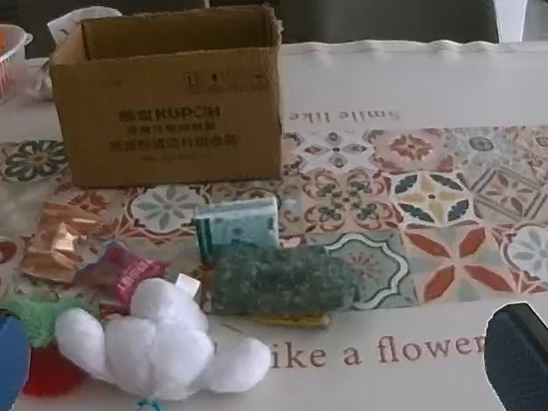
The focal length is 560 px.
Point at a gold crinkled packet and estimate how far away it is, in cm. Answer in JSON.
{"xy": [61, 240], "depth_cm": 49.4}
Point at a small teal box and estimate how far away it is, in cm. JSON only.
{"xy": [236, 224], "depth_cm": 48.1}
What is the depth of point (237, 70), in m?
0.539
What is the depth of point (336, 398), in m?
0.373
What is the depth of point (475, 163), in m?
0.619
